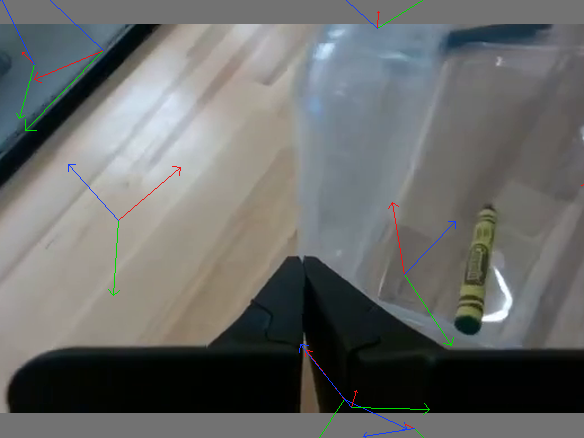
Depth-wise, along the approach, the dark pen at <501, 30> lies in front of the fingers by 18.0 cm.
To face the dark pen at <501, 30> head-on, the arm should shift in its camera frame up.
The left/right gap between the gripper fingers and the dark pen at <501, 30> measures 14.6 cm to the right.
